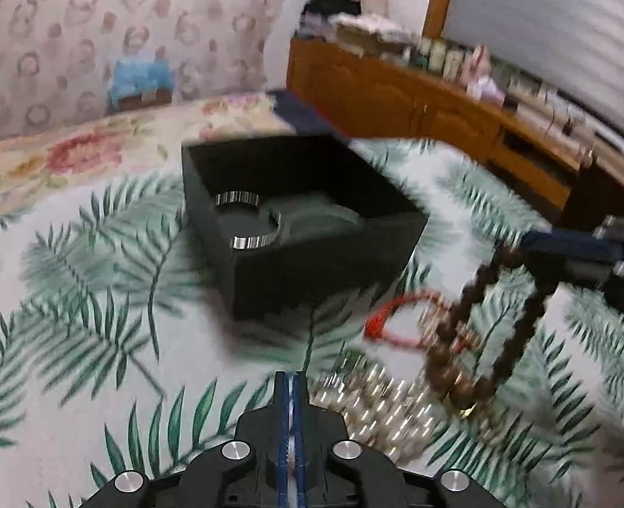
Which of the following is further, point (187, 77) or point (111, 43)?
point (187, 77)

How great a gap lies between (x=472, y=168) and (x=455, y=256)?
0.230 m

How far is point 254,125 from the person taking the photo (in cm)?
115.3

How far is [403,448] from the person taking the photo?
13.5cm

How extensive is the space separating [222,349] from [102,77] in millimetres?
2028

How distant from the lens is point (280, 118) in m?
1.245

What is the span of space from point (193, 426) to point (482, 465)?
157 mm

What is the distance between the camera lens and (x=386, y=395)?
151 mm

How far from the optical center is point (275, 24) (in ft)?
6.108

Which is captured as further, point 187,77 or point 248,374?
point 187,77

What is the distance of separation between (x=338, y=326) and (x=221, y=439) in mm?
96

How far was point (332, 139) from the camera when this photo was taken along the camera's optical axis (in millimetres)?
280

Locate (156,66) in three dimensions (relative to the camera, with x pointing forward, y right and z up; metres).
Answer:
(1.617, -0.855, 1.107)

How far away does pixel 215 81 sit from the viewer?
1879 millimetres

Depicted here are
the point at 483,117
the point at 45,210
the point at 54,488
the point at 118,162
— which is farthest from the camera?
the point at 483,117

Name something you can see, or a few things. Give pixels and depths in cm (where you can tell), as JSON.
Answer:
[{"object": "sparkly bangle", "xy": [256, 221]}, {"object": "black open box", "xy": [292, 219], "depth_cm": 26.7}, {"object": "pearl necklace", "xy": [376, 408]}, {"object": "red cord bracelet", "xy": [395, 319]}]

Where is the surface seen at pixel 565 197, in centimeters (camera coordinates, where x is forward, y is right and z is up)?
(97.4, 90.5, 23.1)

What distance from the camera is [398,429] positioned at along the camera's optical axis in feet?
0.452
